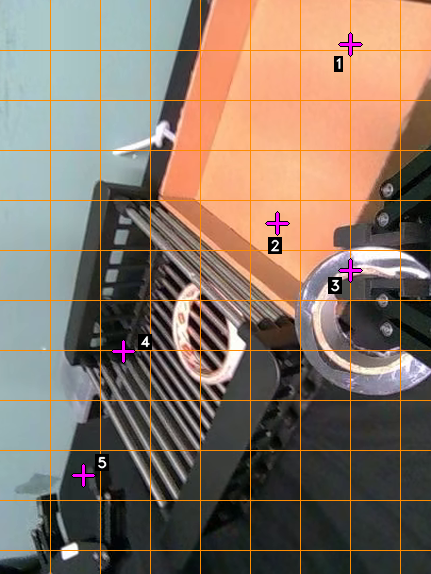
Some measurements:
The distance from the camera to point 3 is 178 mm.
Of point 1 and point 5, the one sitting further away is point 5.
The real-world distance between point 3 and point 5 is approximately 685 mm.
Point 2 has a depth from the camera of 330 mm.
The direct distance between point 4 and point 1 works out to 382 mm.
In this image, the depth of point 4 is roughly 496 mm.
